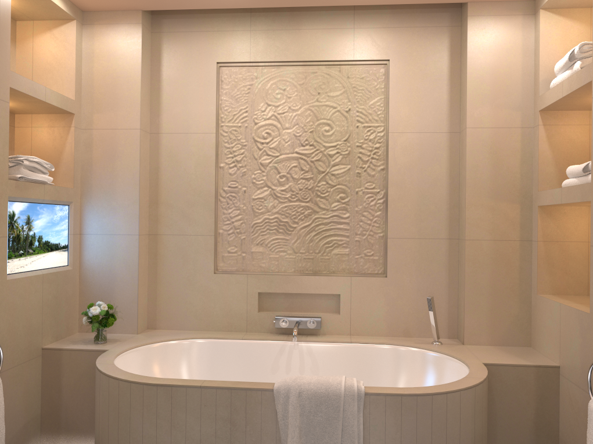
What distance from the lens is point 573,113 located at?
2.82m

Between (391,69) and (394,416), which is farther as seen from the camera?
(391,69)

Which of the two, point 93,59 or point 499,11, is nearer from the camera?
point 499,11

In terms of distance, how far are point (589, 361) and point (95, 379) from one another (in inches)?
88.4

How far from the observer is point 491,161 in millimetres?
2927

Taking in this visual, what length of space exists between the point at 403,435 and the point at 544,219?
1.48 m

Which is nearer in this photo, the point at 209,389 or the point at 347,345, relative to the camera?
the point at 209,389

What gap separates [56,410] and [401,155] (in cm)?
240

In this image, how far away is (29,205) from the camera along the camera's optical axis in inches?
105

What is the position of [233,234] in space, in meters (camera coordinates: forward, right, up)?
(3.24, -0.39, -0.08)

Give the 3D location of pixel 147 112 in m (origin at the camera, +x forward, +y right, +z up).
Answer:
(3.21, -0.93, 0.68)

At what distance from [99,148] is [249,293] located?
1.28 meters

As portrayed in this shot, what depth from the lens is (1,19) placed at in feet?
7.87

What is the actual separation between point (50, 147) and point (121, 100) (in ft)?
1.64

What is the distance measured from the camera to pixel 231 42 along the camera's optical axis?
3215mm

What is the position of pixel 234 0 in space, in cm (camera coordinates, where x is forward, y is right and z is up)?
(297, -36, 128)

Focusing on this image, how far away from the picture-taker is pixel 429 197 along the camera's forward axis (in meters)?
3.10

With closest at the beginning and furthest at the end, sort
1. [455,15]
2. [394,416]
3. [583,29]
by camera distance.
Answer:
[394,416], [583,29], [455,15]

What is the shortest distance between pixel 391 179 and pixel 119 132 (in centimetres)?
167

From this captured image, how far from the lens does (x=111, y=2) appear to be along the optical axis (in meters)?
3.01

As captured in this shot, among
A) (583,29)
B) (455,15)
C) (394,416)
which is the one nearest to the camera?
(394,416)

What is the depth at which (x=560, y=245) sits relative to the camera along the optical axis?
2820mm

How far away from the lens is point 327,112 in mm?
3189
